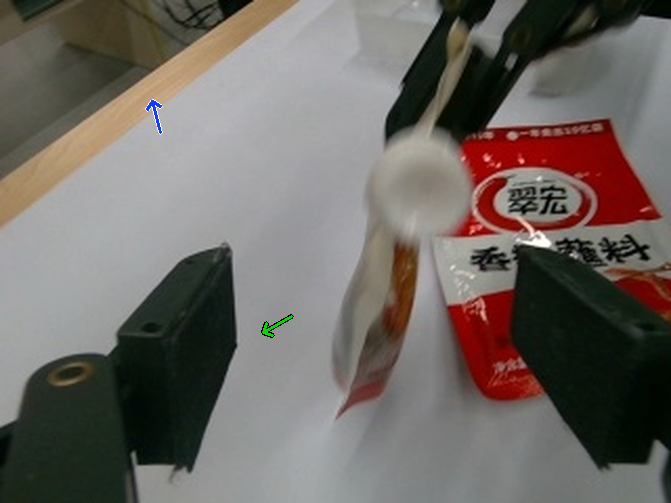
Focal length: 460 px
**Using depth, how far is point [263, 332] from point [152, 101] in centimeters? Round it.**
33 cm

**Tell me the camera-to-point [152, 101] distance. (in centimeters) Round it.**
49 cm

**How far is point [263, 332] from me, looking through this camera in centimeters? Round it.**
29 cm

